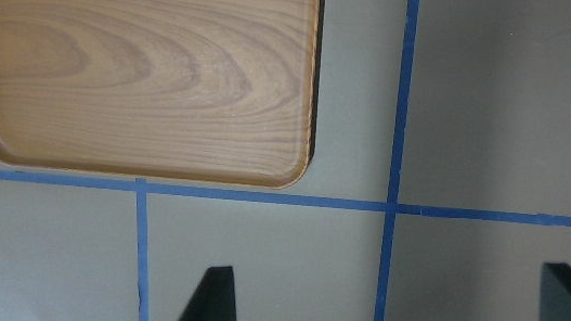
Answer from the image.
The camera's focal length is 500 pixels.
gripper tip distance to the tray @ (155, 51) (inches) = 14
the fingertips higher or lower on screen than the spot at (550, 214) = lower
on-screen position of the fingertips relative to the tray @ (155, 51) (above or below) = below
